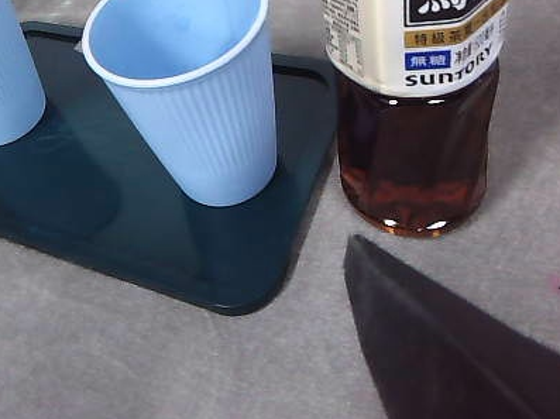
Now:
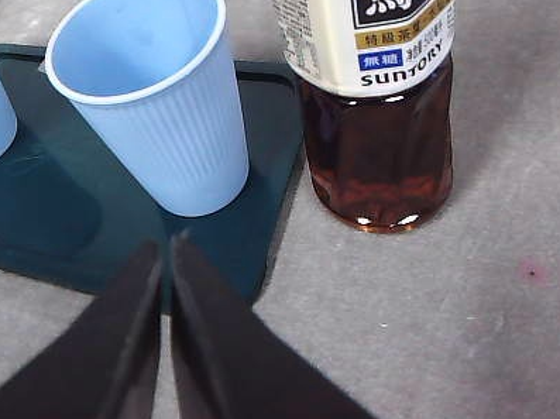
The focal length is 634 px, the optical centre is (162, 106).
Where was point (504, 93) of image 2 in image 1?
[543, 104]
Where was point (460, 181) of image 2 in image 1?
[493, 190]
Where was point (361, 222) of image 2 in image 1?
[388, 223]
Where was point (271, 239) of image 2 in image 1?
[295, 234]
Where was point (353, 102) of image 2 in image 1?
[394, 101]
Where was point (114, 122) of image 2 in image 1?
[148, 105]
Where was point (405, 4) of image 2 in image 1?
[459, 5]
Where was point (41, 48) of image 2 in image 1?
[74, 28]
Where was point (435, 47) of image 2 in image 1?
[484, 51]
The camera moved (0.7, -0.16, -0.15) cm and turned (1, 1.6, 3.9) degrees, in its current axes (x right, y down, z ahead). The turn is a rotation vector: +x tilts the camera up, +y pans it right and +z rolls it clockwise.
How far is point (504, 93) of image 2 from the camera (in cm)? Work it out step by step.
Match in image 1: (543, 104)
Lens distortion: small
Without the rotation = (543, 104) rotated by (-1, -1.6, -3.9) degrees = (519, 90)
Shift in x = 519 - 504 = 15 px
Pixels from centre = 519 - 162 = 357 px
Depth = (focal length · move right - pixels from centre · move ahead) / shift = (634 · 0.7 - 357 · (-0.15)) / 15 = (443.8 - (-53.55)) / 15 = 497.35 / 15 = 33.2 cm
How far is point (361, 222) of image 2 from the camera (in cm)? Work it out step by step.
Match in image 1: (388, 223)
Lens distortion: small
Without the rotation = (388, 223) rotated by (-1, -1.6, -3.9) degrees = (377, 218)
Shift in x = 377 - 361 = 16 px
Pixels from centre = 377 - 162 = 215 px
Depth = (focal length · move right - pixels from centre · move ahead) / shift = (634 · 0.7 - 215 · (-0.15)) / 16 = (443.8 - (-32.25)) / 16 = 476.05 / 16 = 29.8 cm
